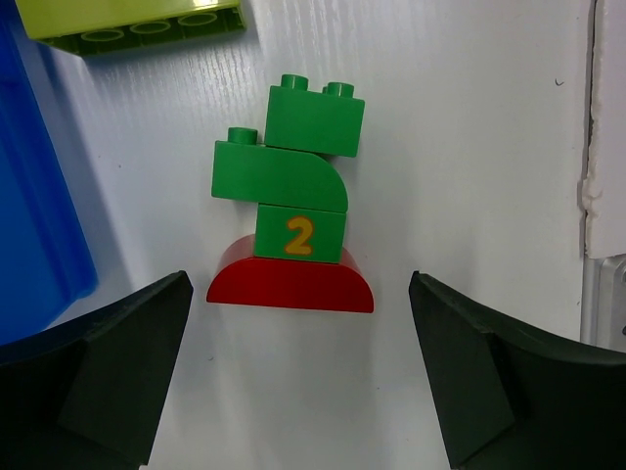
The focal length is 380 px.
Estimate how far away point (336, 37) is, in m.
0.148
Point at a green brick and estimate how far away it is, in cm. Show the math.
Location: (314, 239)
Opposite edges: (256, 230), (342, 239)
Apparent size = √((342 − 256)² + (239 − 230)²) = 86 px
Physical size ≈ 3.1 cm
Depth = focal length × physical size ÷ apparent size = 380 × 3.1 ÷ 86 = 13.7 cm
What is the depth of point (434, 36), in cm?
15.1
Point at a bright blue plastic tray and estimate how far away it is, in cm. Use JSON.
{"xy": [46, 266], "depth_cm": 13.2}
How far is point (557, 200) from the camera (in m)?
0.175
